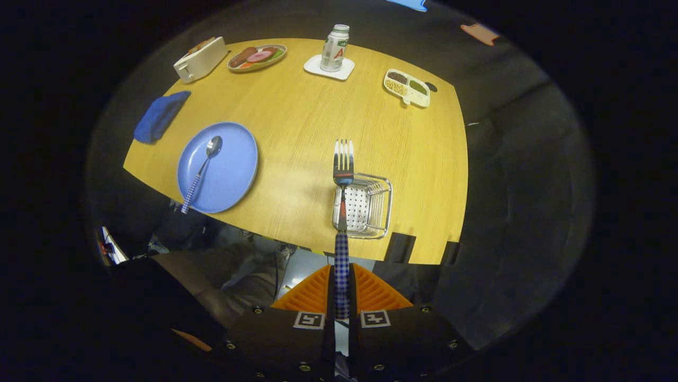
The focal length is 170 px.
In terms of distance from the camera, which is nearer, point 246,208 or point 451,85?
point 246,208

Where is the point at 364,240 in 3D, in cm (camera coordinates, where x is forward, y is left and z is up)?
(34.8, -4.3, -11.4)

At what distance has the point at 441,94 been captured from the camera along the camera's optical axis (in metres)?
0.468

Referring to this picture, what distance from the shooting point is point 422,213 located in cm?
37.8

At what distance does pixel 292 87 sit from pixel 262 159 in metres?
0.244

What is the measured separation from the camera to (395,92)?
0.397 meters

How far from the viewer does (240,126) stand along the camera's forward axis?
290 mm

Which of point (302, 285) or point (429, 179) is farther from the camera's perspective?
point (429, 179)

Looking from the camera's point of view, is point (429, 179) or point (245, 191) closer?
point (245, 191)

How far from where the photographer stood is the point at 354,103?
0.379 metres

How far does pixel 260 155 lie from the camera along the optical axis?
12.69 inches

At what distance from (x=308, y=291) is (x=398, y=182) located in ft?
1.094

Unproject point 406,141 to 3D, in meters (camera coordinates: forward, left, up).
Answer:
(0.397, -0.160, 0.153)

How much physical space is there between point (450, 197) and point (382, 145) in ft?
0.821

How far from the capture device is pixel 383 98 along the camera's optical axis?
39.9cm

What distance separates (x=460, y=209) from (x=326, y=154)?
16.13 inches

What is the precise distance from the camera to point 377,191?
0.346 metres

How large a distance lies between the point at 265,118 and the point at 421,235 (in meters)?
0.488

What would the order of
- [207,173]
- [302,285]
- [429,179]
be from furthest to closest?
[429,179]
[207,173]
[302,285]

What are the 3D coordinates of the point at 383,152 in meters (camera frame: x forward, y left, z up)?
(0.379, -0.093, 0.111)

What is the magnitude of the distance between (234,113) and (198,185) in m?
0.220

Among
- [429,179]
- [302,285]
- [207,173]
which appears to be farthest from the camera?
[429,179]

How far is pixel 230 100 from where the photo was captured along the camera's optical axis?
1.017 ft
